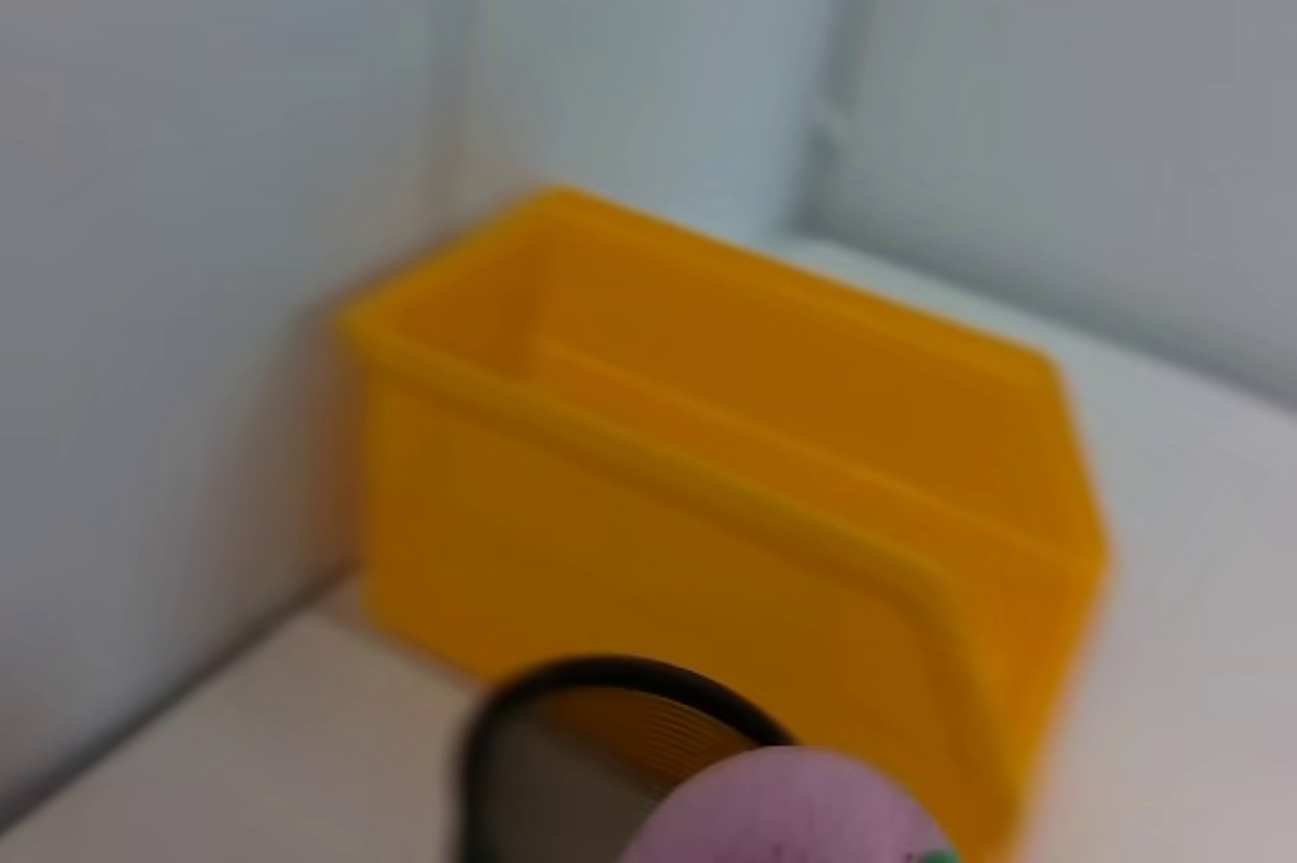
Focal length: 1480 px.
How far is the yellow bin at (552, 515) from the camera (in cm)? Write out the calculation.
Real size: about 22.2 cm
Edges: (368, 379), (1080, 633)
Size in the image = sqrt((1080 - 368)^2 + (633 - 379)^2) = 756 px
Depth = focal length * real size / size in the image = 1480 * 22.2 / 756 = 43.5 cm
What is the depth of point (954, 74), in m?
0.772
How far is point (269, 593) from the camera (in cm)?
49.8
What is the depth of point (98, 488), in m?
0.406
